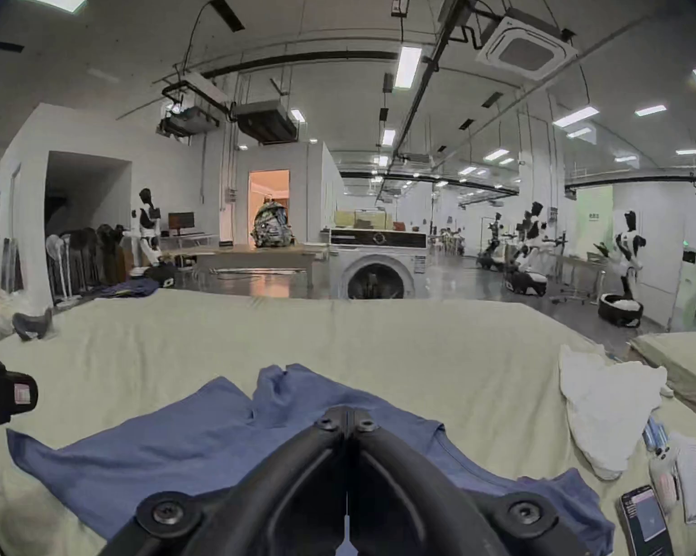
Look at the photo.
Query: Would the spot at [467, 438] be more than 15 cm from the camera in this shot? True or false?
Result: True.
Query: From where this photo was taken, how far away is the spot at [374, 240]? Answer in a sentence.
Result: The camera's distance to the spot at [374, 240] comes out to 151 cm.
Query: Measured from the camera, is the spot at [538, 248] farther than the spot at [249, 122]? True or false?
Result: False.
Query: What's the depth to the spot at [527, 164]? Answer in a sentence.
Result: The spot at [527, 164] lies at roughly 523 cm from the camera.
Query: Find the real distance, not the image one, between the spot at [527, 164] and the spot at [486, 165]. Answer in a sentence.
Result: A string stretched from the spot at [527, 164] to the spot at [486, 165] would measure 203 cm.
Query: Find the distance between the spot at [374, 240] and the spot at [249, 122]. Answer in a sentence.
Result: The vector from the spot at [374, 240] to the spot at [249, 122] has a length of 511 cm.
